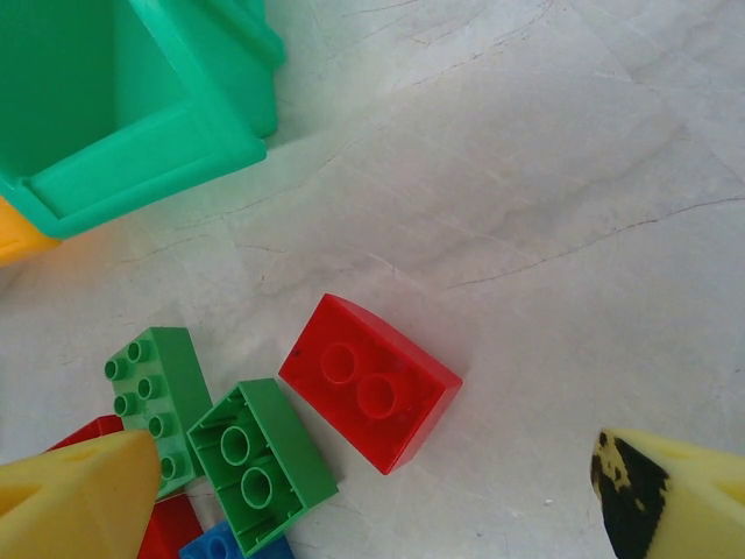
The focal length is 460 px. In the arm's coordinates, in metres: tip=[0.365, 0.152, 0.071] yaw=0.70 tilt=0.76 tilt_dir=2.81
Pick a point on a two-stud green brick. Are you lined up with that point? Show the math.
Two-stud green brick: at (252, 445)
Where the gripper would land if it went straight down: (448, 423)
Offset right in the image ≈ -0.064 m
Offset up in the image ≈ -0.010 m
Image right, in the arm's axes = (cos(yaw), sin(yaw)) = (cos(0.70), sin(0.70)) = (0.765, 0.644)
Image up, in the arm's axes = (-sin(yaw), cos(yaw)) = (-0.644, 0.765)
Move = offset right * image right + offset up * image up = -0.064 * (0.765, 0.644) + (-0.010) * (-0.644, 0.765) = (-0.043, -0.049) m
Target = tip + move = (0.365, 0.152) + (-0.043, -0.049) = (0.322, 0.103) m
Length of the move = sqrt((-0.043)^2 + (-0.049)^2) = 0.065 m
Lined up (within 0.02 m)? 0.065 >= 0.02, so no
